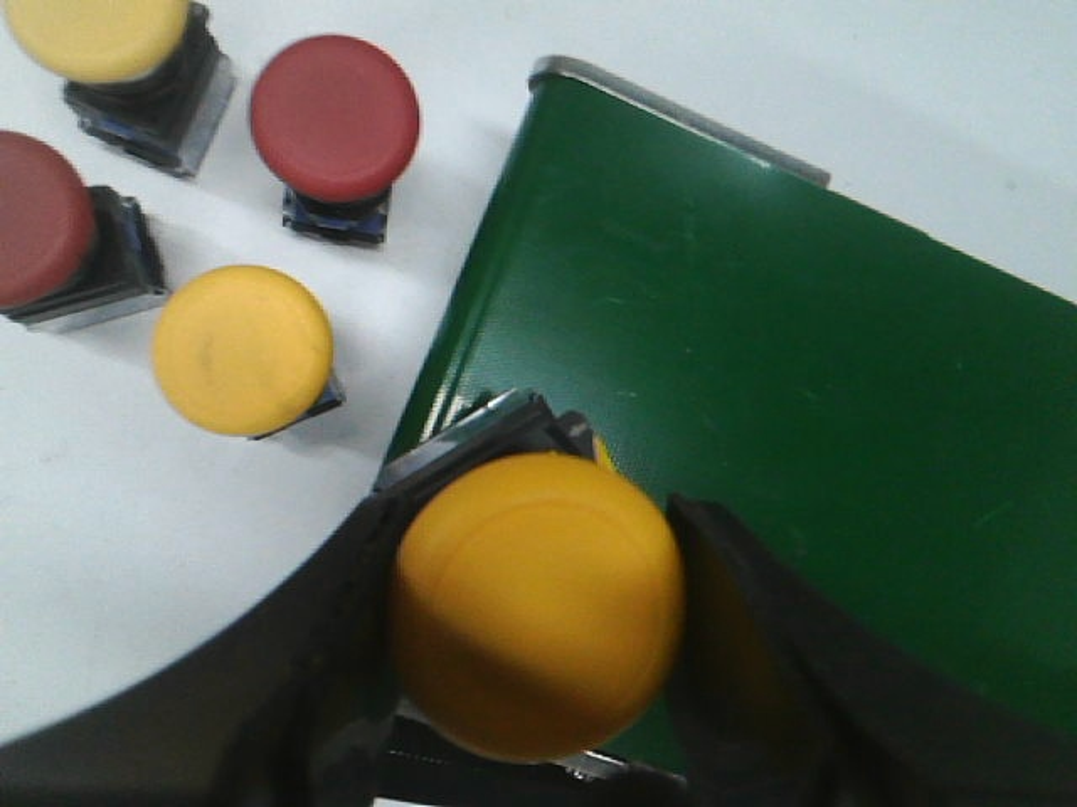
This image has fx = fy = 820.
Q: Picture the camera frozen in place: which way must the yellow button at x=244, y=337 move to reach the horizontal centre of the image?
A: Right
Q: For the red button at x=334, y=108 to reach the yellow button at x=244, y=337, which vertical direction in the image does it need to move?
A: Down
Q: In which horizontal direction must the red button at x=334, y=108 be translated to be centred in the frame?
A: Right
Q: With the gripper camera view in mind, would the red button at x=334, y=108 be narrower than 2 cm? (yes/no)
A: No
